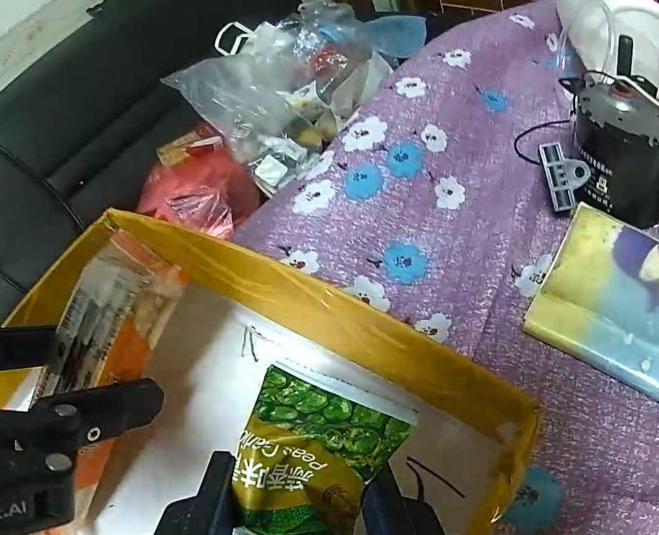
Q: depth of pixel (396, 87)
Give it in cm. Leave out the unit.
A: 24.7
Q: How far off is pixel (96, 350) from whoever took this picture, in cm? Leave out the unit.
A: 14.9
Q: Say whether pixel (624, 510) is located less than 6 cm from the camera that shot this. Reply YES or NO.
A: NO
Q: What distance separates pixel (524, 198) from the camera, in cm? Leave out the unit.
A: 21.1
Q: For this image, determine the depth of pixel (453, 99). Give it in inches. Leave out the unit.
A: 9.5
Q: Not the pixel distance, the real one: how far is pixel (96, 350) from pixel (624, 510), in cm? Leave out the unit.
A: 20.1
